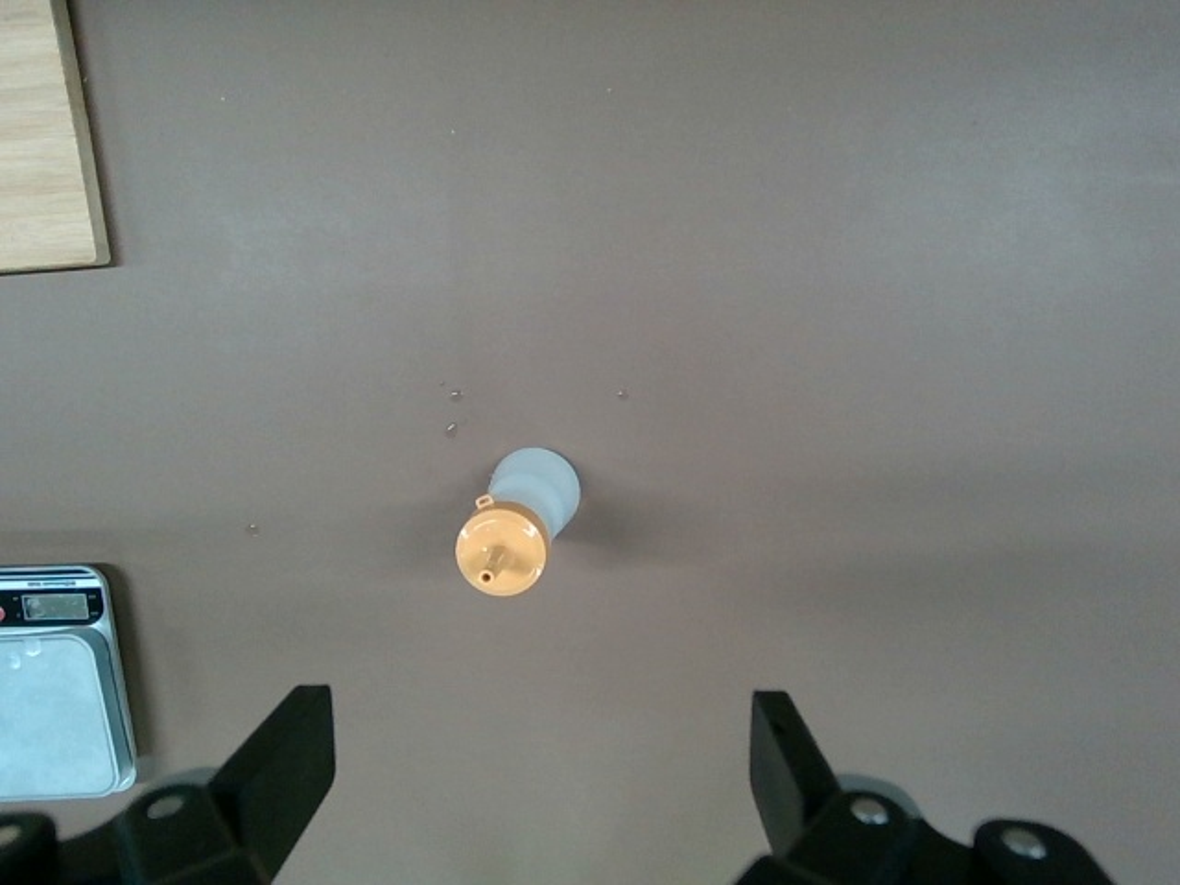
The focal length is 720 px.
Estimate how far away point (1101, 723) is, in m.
0.577
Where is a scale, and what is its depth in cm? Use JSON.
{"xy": [67, 742], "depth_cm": 59.0}
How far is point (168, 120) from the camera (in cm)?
53.6
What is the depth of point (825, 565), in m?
0.567
